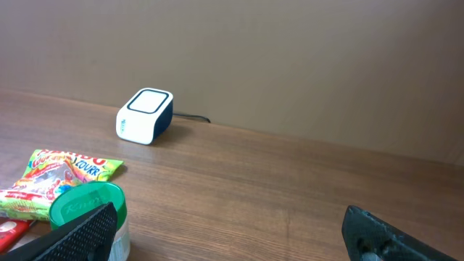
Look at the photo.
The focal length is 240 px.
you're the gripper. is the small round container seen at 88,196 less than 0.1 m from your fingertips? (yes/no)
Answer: no
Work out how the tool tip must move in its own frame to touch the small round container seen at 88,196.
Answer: left 0.142 m, then down 0.086 m, then forward 0.112 m
